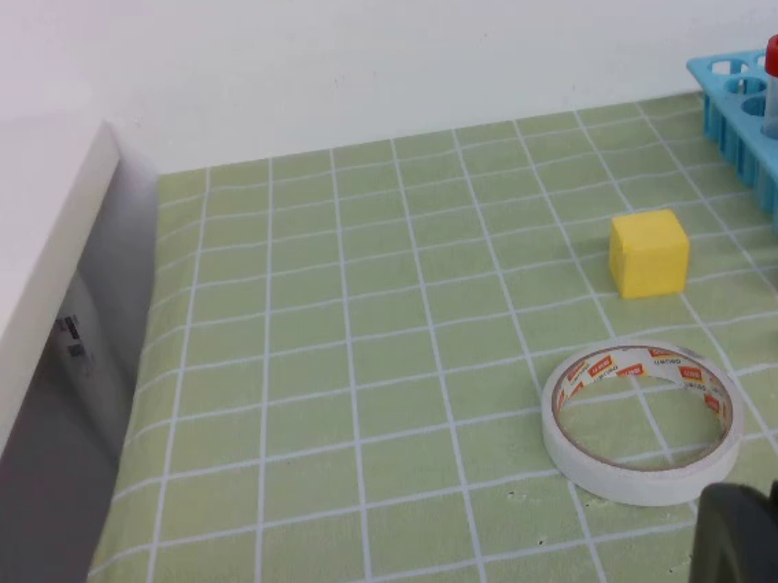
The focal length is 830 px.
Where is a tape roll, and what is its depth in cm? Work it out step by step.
Pixel: (618, 482)
Opposite edges: (544, 423), (741, 423)
Span in the image = 741 − 544 = 197 px
Physical span ≈ 9.7 cm
Distance = focal length × physical span ÷ span in the image = 830 × 9.7 ÷ 197 = 40.9 cm
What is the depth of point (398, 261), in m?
0.59
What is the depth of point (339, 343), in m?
0.53
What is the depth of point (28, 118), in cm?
69.6
